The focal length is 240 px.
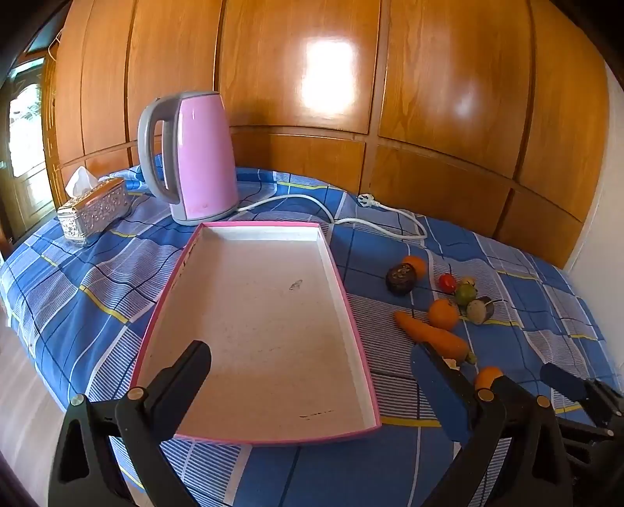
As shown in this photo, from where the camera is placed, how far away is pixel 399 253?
14.02 inches

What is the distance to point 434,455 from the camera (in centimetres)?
13.2

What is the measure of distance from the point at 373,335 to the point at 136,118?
853mm

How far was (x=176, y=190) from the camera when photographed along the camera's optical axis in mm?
344

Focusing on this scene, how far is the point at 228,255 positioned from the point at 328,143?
340 mm

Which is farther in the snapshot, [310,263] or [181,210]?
[181,210]

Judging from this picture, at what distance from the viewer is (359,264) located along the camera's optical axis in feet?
1.115

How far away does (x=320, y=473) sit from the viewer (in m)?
0.126

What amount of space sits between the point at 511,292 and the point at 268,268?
1.374 ft

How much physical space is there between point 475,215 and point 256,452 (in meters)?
0.632

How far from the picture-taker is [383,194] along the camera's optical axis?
518 mm

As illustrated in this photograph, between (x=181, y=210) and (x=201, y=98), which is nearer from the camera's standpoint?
(x=201, y=98)

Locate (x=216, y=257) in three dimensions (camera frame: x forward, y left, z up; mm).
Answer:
(313, 128, 19)

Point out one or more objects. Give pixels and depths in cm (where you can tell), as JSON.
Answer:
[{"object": "pink kettle", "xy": [202, 156], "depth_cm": 33.2}, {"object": "silver tissue box", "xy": [93, 210]}, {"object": "flat pink tray", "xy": [299, 325], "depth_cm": 23.6}]

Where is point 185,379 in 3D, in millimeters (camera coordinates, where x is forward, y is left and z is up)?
(78, 48, -42)

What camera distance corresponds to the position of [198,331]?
0.701ft

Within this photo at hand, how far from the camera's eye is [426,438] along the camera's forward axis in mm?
145

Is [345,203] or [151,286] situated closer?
[151,286]
